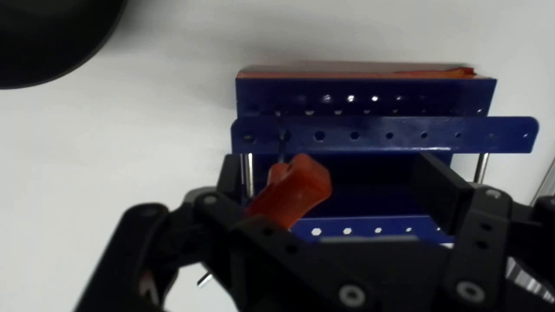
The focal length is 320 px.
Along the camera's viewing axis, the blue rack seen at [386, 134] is 0.192 metres out.
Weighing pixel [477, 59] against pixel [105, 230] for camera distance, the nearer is pixel [477, 59].
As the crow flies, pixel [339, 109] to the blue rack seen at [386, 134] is 0.048 metres.
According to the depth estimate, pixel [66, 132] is 0.267 metres from the camera.
